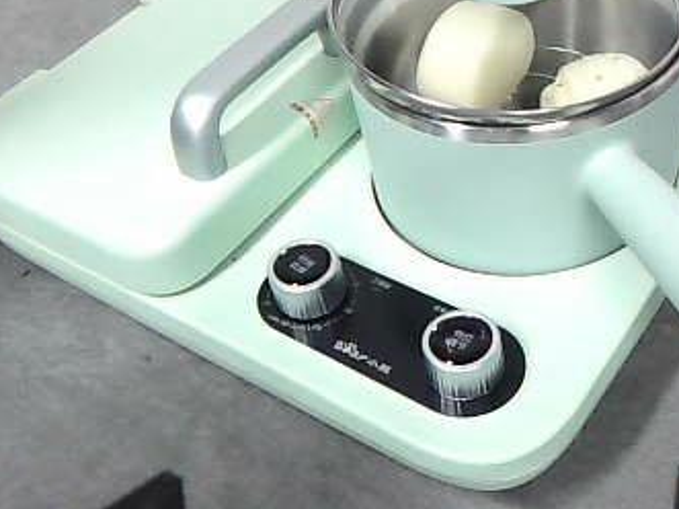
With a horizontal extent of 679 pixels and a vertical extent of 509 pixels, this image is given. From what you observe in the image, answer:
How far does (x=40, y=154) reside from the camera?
1.590 ft

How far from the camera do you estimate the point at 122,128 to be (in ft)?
1.60

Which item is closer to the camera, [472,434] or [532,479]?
[472,434]

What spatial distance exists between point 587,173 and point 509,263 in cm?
6.0

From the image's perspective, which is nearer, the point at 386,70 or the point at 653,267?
the point at 653,267

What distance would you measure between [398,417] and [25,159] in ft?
0.79

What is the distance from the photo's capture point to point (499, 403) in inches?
14.58

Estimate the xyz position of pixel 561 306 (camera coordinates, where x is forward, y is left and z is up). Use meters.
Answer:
(0.399, -0.097, -0.023)

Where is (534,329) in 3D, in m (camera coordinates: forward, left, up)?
(0.393, -0.084, -0.032)

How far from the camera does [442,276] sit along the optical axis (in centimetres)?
42.4

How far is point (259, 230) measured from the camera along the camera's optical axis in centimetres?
46.5

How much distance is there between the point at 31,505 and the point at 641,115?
32.7 centimetres

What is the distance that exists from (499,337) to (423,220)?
0.227ft

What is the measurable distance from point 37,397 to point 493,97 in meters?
0.28

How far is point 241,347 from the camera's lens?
1.376 ft

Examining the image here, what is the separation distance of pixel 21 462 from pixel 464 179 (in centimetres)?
25.9

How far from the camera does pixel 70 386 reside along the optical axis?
0.49 metres

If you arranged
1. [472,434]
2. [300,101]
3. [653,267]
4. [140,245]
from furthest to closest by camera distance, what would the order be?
[300,101] > [140,245] > [472,434] > [653,267]

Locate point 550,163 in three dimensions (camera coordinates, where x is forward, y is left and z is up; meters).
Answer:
(0.363, -0.084, 0.037)

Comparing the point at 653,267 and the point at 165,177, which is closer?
the point at 653,267

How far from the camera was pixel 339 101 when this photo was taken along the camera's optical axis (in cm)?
48.3

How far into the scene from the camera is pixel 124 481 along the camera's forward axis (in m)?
0.45

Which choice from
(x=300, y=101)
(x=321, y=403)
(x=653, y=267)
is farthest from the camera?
(x=300, y=101)
